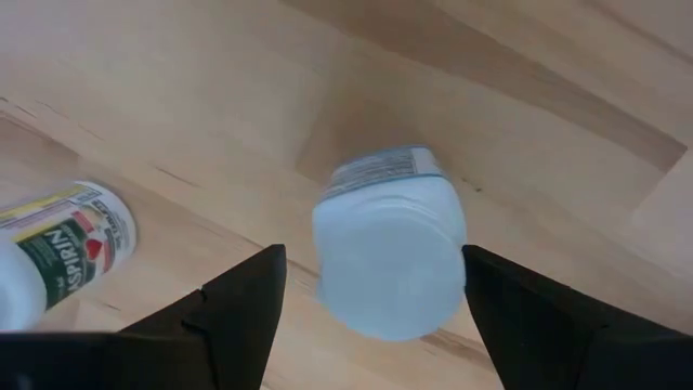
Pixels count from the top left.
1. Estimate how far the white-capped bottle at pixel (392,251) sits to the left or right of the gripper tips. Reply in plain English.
2 millimetres right, approximately.
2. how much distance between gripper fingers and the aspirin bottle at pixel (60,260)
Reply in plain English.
Estimated at 136 millimetres.
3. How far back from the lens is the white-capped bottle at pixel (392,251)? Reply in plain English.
91 millimetres or so.
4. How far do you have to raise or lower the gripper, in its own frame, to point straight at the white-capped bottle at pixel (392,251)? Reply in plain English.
Approximately 11 millimetres up.
